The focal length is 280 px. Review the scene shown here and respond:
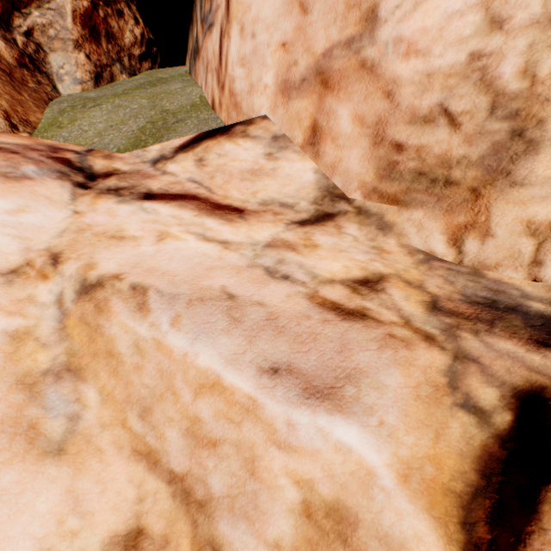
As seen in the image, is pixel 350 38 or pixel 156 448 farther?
pixel 350 38

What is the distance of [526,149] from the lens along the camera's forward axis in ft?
8.41

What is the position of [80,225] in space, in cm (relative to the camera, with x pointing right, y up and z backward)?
(-259, 67, -366)

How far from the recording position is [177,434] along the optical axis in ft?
8.23

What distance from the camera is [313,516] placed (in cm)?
203

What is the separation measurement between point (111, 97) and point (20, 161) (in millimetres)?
6214

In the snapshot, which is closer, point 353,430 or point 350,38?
point 353,430

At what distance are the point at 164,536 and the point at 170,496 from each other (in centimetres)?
26

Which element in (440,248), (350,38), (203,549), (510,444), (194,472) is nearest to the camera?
(510,444)

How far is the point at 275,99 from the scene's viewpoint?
5094 mm

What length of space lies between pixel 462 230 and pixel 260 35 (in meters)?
5.13

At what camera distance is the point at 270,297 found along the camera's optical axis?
8.87 feet

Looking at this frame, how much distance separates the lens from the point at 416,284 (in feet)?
9.55

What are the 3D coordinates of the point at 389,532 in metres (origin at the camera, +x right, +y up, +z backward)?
(0.76, -1.71, -1.83)

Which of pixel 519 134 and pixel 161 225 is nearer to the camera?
pixel 519 134

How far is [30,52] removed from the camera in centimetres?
823

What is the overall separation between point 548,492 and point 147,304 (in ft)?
11.0

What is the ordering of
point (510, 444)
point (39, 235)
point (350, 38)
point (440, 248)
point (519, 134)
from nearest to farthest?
point (510, 444)
point (519, 134)
point (440, 248)
point (39, 235)
point (350, 38)

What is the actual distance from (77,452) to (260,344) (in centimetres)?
187

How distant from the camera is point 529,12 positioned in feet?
8.18

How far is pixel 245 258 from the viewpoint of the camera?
3254 mm

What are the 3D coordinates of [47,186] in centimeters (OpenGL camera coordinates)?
(-330, 129, -399)

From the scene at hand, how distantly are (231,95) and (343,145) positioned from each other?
12.2ft
